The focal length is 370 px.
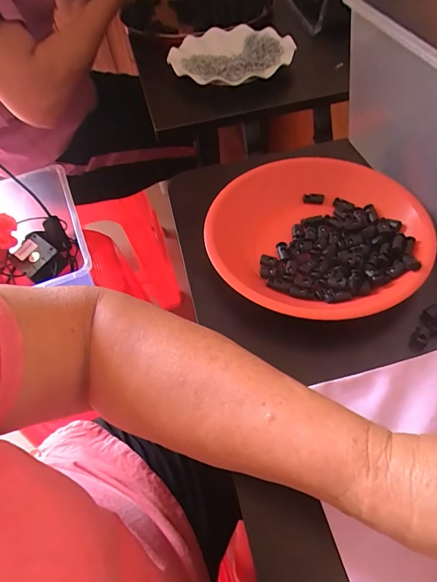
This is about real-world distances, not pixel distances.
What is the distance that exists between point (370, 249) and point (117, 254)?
62.5cm

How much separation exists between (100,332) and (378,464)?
18.3cm

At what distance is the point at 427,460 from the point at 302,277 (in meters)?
0.19

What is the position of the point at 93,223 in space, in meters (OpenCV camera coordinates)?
(-0.323, -0.175, 0.959)

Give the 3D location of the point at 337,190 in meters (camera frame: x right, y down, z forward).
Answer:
(0.122, -0.104, 0.381)

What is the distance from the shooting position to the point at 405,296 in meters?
0.28

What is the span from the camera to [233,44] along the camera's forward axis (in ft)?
2.04

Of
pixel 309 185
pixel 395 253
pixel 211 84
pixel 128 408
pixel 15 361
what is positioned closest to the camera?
pixel 15 361

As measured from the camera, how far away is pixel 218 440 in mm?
206

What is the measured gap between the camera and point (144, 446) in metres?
0.44

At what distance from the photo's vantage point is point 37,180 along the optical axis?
2.388 ft

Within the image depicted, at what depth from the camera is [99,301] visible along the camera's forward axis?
268 mm

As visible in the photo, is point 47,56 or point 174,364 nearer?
point 174,364

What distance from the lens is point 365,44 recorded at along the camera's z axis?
380mm

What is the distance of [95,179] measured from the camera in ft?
2.77

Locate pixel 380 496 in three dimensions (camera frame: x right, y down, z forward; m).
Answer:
(0.070, 0.089, 0.159)

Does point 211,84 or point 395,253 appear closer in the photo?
point 395,253

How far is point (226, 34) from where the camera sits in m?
0.62

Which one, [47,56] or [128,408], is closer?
[128,408]

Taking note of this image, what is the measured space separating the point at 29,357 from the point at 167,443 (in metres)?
0.10

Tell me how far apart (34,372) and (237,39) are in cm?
63.8

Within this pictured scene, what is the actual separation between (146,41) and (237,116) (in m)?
0.34

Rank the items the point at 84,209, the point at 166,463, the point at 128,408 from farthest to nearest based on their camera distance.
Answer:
the point at 84,209, the point at 166,463, the point at 128,408
